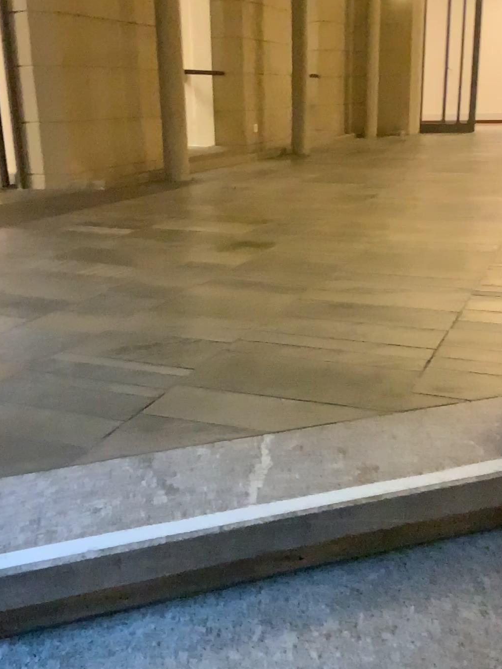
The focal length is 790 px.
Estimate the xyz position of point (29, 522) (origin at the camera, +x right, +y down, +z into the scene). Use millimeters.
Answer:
(-403, 344, 1449)

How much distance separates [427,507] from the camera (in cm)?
155

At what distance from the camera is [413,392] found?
2.00 m

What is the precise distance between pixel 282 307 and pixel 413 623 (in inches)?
61.8

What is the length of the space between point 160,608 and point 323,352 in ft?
3.52

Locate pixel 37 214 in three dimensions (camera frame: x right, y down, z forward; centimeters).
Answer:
(-133, -75, 501)

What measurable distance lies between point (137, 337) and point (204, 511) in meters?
1.13

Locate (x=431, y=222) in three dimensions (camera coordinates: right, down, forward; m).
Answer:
(1.02, -0.64, 4.49)

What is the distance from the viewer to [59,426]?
1870mm

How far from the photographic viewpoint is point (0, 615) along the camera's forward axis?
135 cm

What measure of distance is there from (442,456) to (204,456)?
1.66 ft

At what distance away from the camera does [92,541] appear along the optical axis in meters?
1.37

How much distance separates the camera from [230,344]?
242 centimetres

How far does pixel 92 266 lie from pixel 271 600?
2333 millimetres

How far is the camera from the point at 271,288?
121 inches

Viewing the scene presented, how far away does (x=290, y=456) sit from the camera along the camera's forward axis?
1.69 m

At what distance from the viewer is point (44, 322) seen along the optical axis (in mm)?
2711
